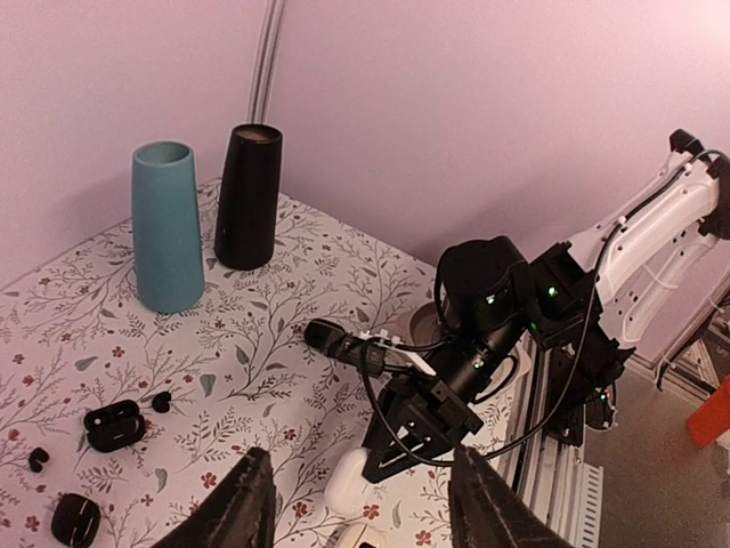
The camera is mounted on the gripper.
**farther from camera: the point at <665, 240> or the point at <107, 393>?**
point at <107, 393>

**Depth to the point at <386, 348>, please. I need it in cm. Leave out the unit.**
31.7

**Tell me the distance from the viewpoint to the point at <362, 422>. I need it in cm. Leave out the unit.**
43.6

**Is the point at <687, 263> nearer the camera than the point at <665, 101> is? Answer yes or no.**
yes

**What's the depth to the point at <215, 417>? I need it in cm. Leave out the unit.**
39.0

**Tell me how far it is between the point at <107, 393> and the point at <665, 101>. I need it in cm. Leave out the unit.**
88.9

